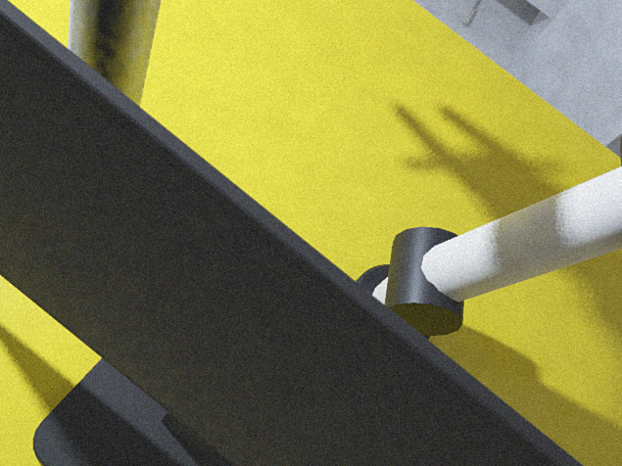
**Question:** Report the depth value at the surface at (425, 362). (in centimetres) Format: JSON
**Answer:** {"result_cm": 28.9}

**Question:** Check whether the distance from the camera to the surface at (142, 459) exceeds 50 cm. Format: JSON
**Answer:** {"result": true}

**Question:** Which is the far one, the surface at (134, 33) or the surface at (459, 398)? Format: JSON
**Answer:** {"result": "surface at (134, 33)"}

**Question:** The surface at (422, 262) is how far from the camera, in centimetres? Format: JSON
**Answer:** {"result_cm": 66.8}

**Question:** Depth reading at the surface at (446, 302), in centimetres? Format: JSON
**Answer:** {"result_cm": 65.0}

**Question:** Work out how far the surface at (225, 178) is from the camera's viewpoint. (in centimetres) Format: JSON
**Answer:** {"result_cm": 29.2}

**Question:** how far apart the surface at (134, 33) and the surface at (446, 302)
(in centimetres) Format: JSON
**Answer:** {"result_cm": 38.3}

